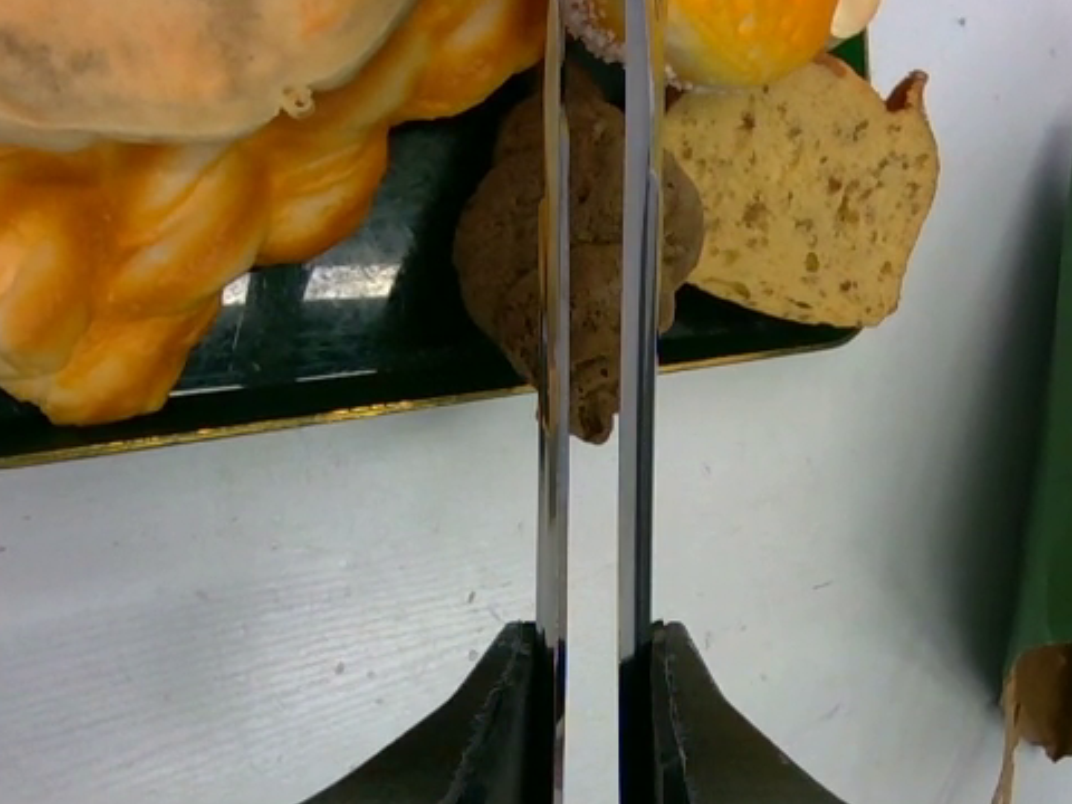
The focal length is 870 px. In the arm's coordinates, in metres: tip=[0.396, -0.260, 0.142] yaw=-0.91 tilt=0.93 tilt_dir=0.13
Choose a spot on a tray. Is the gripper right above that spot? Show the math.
Tray: at (356, 333)
Going straight down, the gripper lands at: (372, 538)
Error right in the image ≈ -0.005 m
Error up in the image ≈ 0.058 m
Image right, in the arm's axes = (cos(yaw), sin(yaw)) = (cos(-0.91), sin(-0.91)) = (0.614, -0.790)
Image up, in the arm's axes = (-sin(yaw), cos(yaw)) = (0.790, 0.614)
Move = error right * image right + error up * image up = -0.005 * (0.614, -0.790) + 0.058 * (0.790, 0.614) = (0.043, 0.040) m
New position = tip + move = (0.396, -0.260) + (0.043, 0.040) = (0.439, -0.220) m
Distance to move = sqrt(0.043^2 + 0.040^2) = 0.059 m
Lined up (within 0.02 m)? 0.059 >= 0.02, so no
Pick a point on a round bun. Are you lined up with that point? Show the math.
Round bun: at (68, 43)
Going straight down, the gripper lands at: (372, 538)
Error right in the image ≈ -0.072 m
Error up in the image ≈ 0.101 m
Image right, in the arm's axes = (cos(yaw), sin(yaw)) = (cos(-0.91), sin(-0.91)) = (0.614, -0.790)
Image up, in the arm's axes = (-sin(yaw), cos(yaw)) = (0.790, 0.614)
Move = error right * image right + error up * image up = -0.072 * (0.614, -0.790) + 0.101 * (0.790, 0.614) = (0.036, 0.119) m
New position = tip + move = (0.396, -0.260) + (0.036, 0.119) = (0.432, -0.141) m
Distance to move = sqrt(0.036^2 + 0.119^2) = 0.124 m
Lined up (within 0.02 m)? 0.124 >= 0.02, so no
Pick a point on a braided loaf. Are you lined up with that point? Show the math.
Braided loaf: at (81, 264)
Going straight down, the gripper lands at: (372, 538)
Error right in the image ≈ -0.070 m
Error up in the image ≈ 0.067 m
Image right, in the arm's axes = (cos(yaw), sin(yaw)) = (cos(-0.91), sin(-0.91)) = (0.614, -0.790)
Image up, in the arm's axes = (-sin(yaw), cos(yaw)) = (0.790, 0.614)
Move = error right * image right + error up * image up = -0.070 * (0.614, -0.790) + 0.067 * (0.790, 0.614) = (0.010, 0.096) m
New position = tip + move = (0.396, -0.260) + (0.010, 0.096) = (0.406, -0.164) m
Distance to move = sqrt(0.010^2 + 0.096^2) = 0.097 m
Lined up (within 0.02 m)? 0.097 >= 0.02, so no
